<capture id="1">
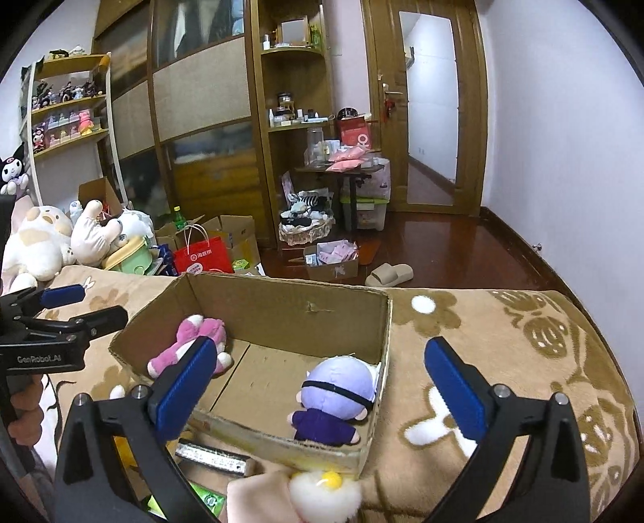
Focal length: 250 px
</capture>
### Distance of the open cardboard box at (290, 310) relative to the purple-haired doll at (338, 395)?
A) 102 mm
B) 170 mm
A)

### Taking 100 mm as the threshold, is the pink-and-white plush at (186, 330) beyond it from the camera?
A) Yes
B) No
A)

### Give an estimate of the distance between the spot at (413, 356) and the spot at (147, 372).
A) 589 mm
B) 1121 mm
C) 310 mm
C)

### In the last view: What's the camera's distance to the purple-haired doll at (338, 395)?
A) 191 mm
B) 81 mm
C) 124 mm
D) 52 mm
A)

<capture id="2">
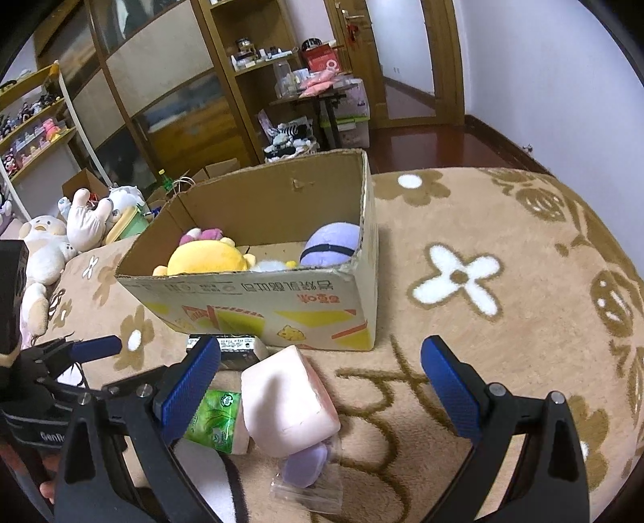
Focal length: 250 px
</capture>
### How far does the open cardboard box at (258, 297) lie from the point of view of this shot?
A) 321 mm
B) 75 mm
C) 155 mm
C)

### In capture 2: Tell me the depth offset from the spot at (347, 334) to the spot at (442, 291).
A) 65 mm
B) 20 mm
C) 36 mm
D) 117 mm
C)

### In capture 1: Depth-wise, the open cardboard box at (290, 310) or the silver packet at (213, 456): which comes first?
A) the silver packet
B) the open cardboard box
A)

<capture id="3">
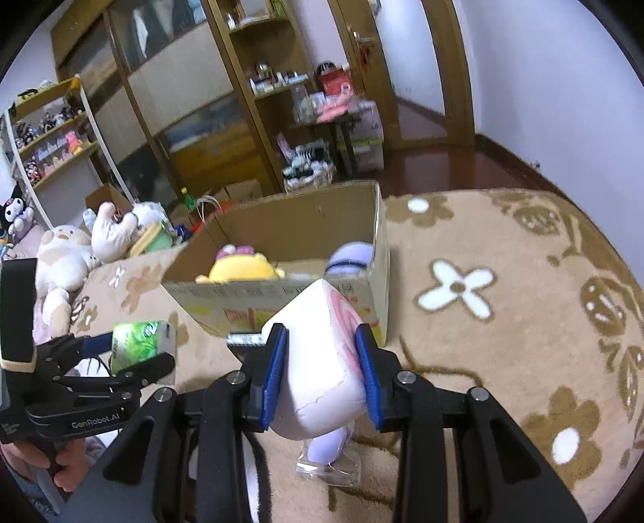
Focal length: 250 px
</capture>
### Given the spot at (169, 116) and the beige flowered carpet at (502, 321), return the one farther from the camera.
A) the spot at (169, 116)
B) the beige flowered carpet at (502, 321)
A)

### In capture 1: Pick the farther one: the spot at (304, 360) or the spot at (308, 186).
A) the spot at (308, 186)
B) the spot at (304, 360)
A)

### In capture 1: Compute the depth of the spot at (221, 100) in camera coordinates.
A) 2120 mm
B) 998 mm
B)

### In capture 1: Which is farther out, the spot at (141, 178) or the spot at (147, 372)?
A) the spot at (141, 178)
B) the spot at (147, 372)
A)

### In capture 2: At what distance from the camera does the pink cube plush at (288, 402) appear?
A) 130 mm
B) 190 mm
A)

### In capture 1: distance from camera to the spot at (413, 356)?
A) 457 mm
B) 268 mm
B)

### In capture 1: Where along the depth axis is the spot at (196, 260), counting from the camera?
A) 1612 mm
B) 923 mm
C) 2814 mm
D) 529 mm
B)

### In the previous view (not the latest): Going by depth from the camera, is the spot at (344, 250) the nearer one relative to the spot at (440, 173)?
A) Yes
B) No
A)

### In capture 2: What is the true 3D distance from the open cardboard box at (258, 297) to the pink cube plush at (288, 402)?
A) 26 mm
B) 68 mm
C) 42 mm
B)

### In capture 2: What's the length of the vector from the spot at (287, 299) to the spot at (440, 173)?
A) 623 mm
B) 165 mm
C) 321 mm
C)

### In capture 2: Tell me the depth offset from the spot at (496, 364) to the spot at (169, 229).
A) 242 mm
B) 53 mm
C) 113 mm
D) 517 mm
C)

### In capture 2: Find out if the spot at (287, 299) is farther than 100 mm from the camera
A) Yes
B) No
A)

